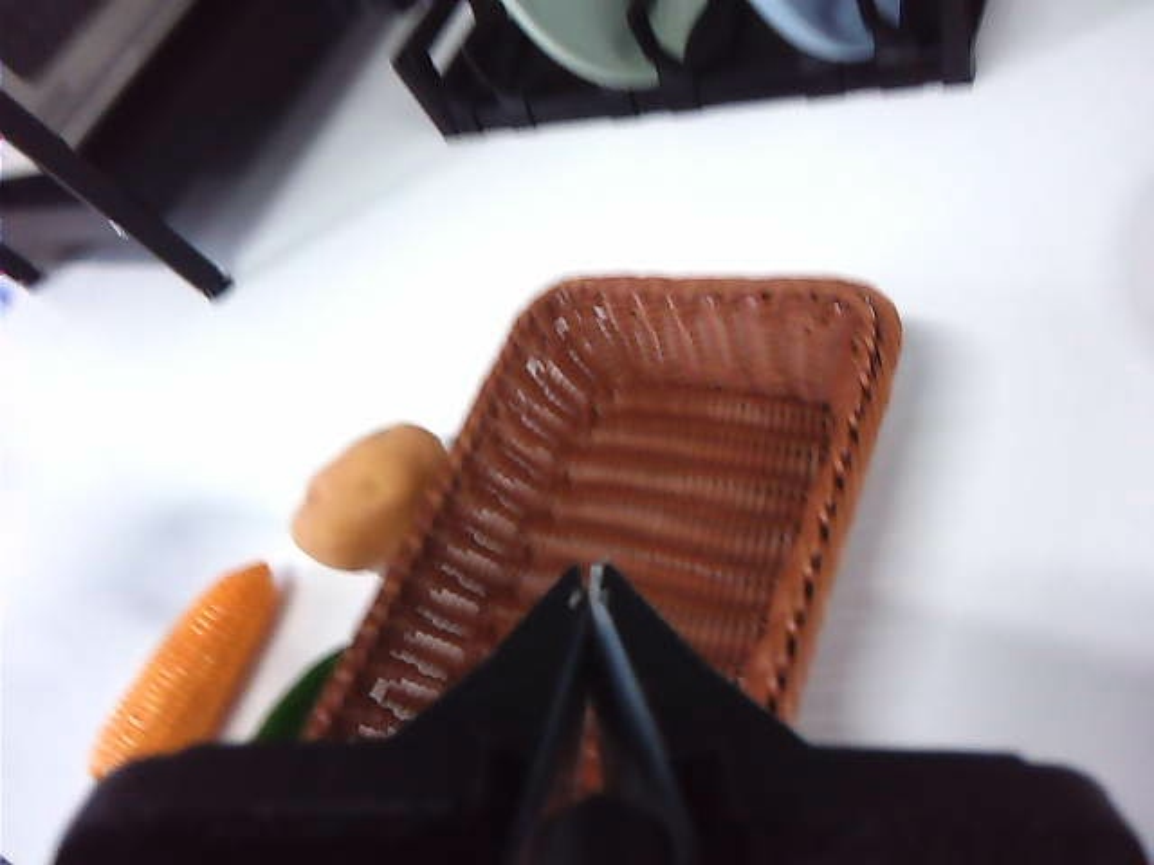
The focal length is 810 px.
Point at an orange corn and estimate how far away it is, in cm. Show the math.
Pixel: (174, 707)
Edges: (156, 653), (228, 704)
Size in the image = √((228 - 156)² + (704 - 653)²) = 88 px
Real size ≈ 4.8 cm
Distance from the camera = focal length × real size / size in the image = 810 × 4.8 / 88 = 44.2 cm
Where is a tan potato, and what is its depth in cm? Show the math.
Pixel: (354, 518)
Edges: (326, 563), (406, 426)
Size in the image = √((406 - 326)² + (563 - 426)²) = 159 px
Real size ≈ 7.9 cm
Distance from the camera = focal length × real size / size in the image = 810 × 7.9 / 159 = 40.2 cm
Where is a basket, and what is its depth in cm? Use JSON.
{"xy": [675, 431], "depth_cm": 41.4}
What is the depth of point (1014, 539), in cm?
32.9
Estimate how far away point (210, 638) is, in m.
0.447
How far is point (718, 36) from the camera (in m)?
0.549
